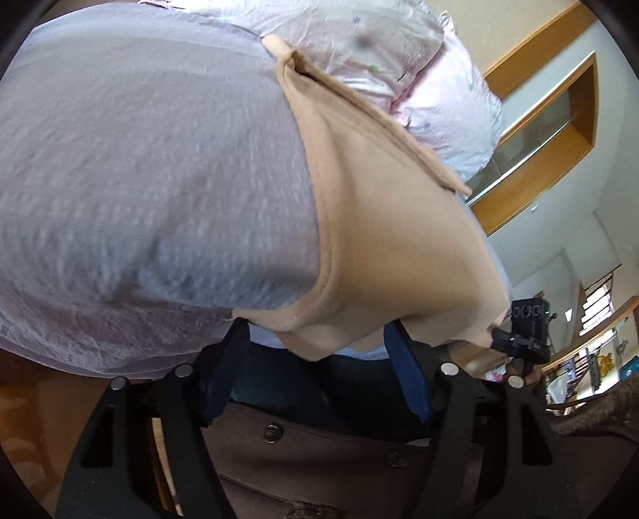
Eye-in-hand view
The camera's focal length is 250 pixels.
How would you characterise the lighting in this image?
Bright and fairly even.
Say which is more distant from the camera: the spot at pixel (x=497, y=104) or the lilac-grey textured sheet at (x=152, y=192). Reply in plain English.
It's the spot at pixel (x=497, y=104).
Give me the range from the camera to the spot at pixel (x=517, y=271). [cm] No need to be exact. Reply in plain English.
I'd say 196cm.
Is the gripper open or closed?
The gripper is open.
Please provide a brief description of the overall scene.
The photo shows an indoor scene at a tilted angle, with a bed covered in lilac-grey textured fabric and pale printed pillows or bedding at its far end. A beige cloth hangs over the edge of the bed, just beyond the dark gripper jaws in the foreground. Pale walls and wood-framed openings are visible on the right.
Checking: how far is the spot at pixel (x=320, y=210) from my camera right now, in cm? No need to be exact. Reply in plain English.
I'd say 8cm.
